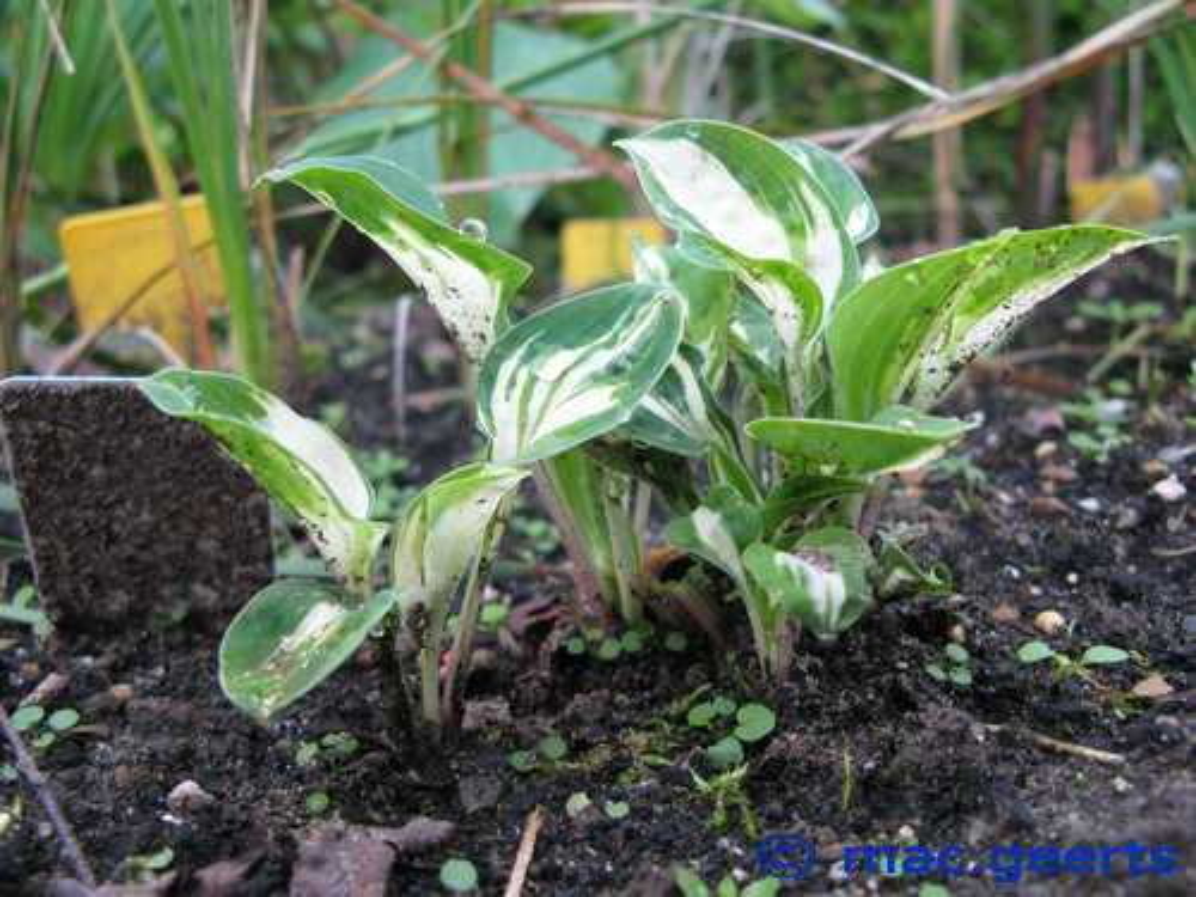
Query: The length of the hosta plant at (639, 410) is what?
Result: 14.7 centimeters
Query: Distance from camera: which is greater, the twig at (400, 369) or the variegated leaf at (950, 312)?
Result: the twig
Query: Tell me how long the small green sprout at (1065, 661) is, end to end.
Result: 1.8 centimeters
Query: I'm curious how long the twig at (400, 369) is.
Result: 3.5 centimeters
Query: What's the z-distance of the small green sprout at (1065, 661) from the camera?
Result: 27.5 centimeters
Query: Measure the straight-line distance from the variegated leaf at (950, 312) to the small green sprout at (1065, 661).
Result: 6.2 centimeters
